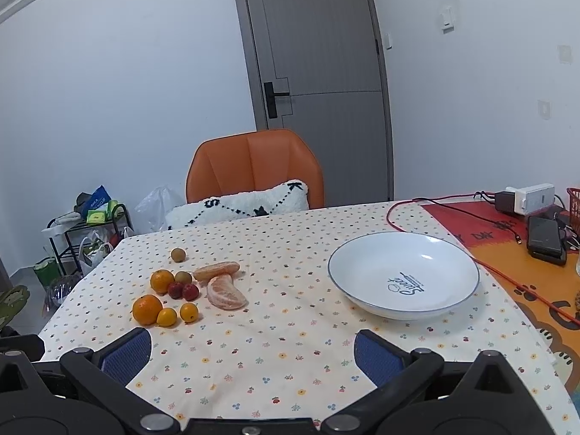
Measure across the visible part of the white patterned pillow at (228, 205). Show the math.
True size ≈ 47.3 cm
Endpoints: (166, 214), (307, 194)
Size in the image = √((307 - 166)² + (214 - 194)²) = 142 px
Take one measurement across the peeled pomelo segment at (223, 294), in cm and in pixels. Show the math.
True size ≈ 4.2 cm
Endpoints: (211, 303), (235, 287)
Size in the image = √((235 - 211)² + (303 - 287)²) = 29 px
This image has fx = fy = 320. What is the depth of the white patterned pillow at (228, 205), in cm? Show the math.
Depth = focal length · true size / size in the image = 320 · 47.3 / 142 = 106.6 cm
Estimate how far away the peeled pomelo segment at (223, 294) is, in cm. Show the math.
Depth = focal length · true size / size in the image = 320 · 4.2 / 29 = 46.3 cm
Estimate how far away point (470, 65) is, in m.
0.83
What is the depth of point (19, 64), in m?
1.64
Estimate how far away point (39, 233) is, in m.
2.28
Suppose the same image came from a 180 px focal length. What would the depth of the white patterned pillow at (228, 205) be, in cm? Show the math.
Depth = focal length · true size / size in the image = 180 · 47.3 / 142 = 60.0 cm
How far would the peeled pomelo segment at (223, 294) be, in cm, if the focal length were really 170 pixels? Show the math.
Depth = focal length · true size / size in the image = 170 · 4.2 / 29 = 24.6 cm
